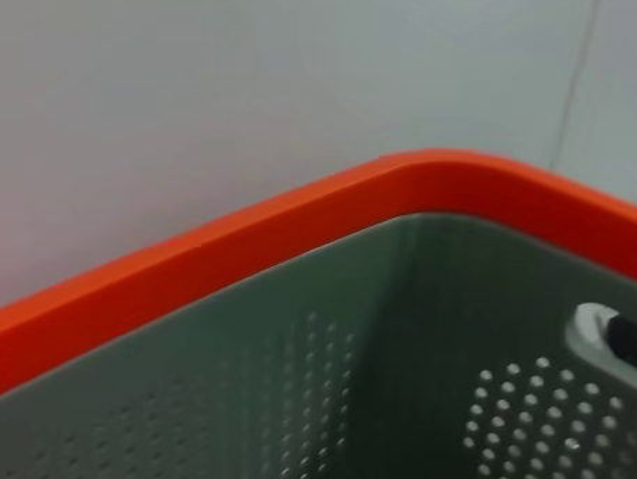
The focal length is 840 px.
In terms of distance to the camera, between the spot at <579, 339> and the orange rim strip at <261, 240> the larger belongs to the spot at <579, 339>.
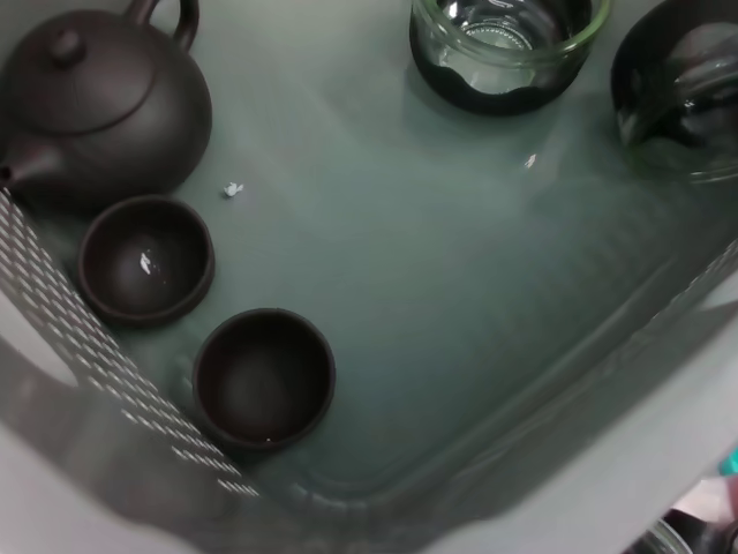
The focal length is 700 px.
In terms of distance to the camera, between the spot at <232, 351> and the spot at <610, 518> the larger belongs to the spot at <232, 351>.
